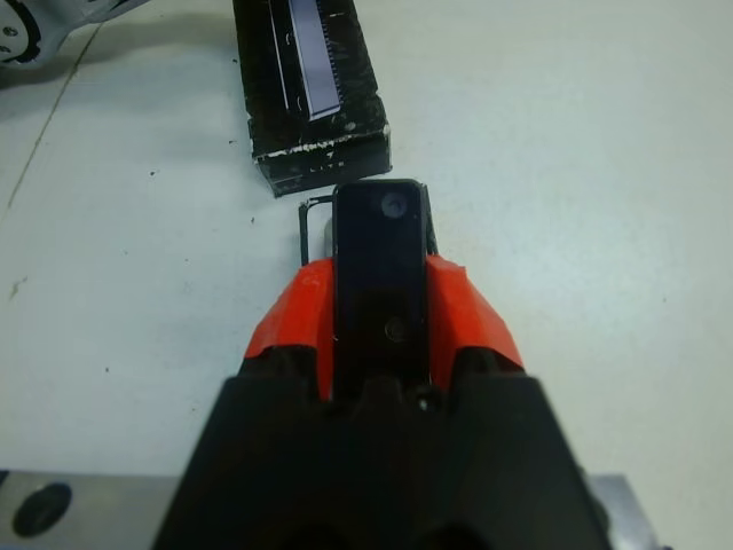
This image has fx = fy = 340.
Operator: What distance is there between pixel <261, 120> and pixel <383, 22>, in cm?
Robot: That's roughly 10.2 cm.
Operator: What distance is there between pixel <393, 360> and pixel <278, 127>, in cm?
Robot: That's roughly 9.9 cm.
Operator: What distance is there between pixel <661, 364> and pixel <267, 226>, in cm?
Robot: That's roughly 16.5 cm.
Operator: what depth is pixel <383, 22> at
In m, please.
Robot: 0.180 m or so.
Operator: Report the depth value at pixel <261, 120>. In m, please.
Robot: It's 0.134 m away.
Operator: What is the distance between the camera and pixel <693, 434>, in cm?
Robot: 11.9 cm.
